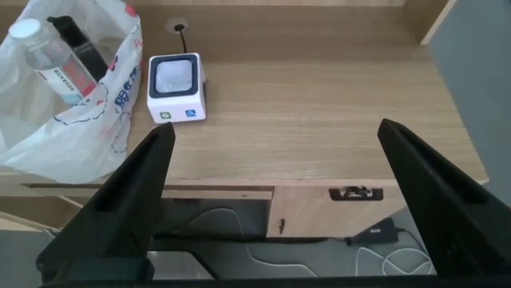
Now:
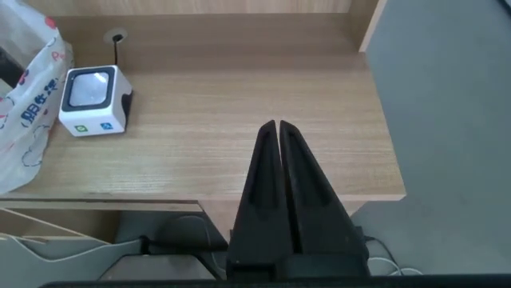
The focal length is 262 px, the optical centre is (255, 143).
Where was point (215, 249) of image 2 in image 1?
[249, 241]
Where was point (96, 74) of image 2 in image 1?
[178, 62]
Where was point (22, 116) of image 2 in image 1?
[115, 102]
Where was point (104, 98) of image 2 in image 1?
[190, 85]
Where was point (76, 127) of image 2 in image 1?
[161, 114]
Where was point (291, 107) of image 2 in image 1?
[364, 97]
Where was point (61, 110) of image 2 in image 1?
[149, 97]
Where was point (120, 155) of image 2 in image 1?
[205, 142]
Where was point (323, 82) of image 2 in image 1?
[391, 73]
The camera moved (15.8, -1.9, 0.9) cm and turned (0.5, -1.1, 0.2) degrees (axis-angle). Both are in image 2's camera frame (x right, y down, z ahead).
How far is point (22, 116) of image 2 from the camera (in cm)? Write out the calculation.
Same point in image 1: (115, 102)
Lens distortion: small
Corrected for the turn = (115, 102) rotated by (-0.5, 1.1, -0.2) degrees = (121, 105)
Parallax in x = 121 - 22 = 99 px
Pixels from centre = 121 - 255 = -134 px
Depth = (focal length * move right - pixels from centre * move ahead) / parallax = (262 * 15.8 - (-134) * 0.9) / 99 = (4139.6 - (-120.6)) / 99 = 4260.2 / 99 = 43.0 cm
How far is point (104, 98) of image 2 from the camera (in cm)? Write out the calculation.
Same point in image 1: (190, 85)
Lens distortion: small
Corrected for the turn = (190, 85) rotated by (-0.5, 1.1, -0.2) degrees = (195, 88)
Parallax in x = 195 - 104 = 91 px
Pixels from centre = 195 - 255 = -60 px
Depth = (focal length * move right - pixels from centre * move ahead) / parallax = (262 * 15.8 - (-60) * 0.9) / 91 = (4139.6 - (-54)) / 91 = 4193.6 / 91 = 46.1 cm
